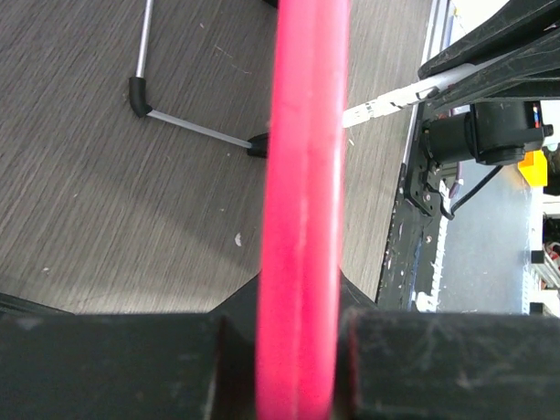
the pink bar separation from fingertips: 11 cm
